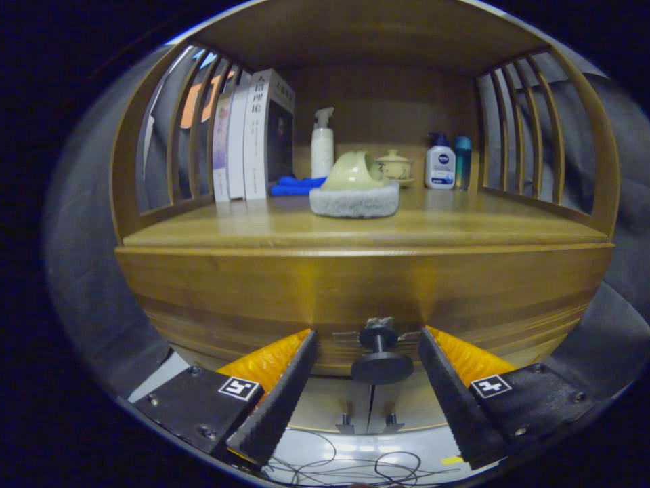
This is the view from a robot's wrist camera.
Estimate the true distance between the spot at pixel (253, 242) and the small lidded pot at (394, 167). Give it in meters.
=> 0.307 meters
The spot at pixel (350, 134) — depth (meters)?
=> 0.395 meters
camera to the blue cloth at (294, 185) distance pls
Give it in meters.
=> 0.315 meters
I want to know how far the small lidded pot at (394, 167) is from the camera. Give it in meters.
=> 0.340 meters
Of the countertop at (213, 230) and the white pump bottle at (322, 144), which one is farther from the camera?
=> The white pump bottle
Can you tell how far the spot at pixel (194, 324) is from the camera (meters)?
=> 0.162 meters
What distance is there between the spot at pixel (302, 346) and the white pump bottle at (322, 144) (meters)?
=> 0.379 meters
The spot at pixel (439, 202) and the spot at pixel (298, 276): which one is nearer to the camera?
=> The spot at pixel (298, 276)
